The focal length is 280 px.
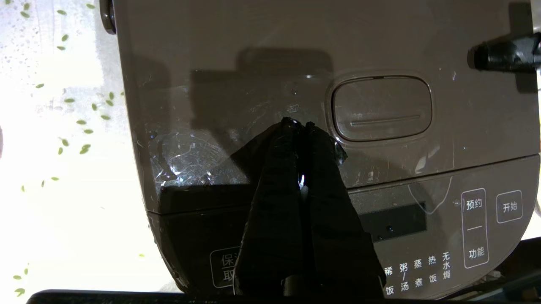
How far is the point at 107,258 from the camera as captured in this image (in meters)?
0.259

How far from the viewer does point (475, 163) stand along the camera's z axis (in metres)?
0.168

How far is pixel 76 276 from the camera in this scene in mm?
250

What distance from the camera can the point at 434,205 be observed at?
0.166m

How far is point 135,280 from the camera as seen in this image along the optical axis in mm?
267

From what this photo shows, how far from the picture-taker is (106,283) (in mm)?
260
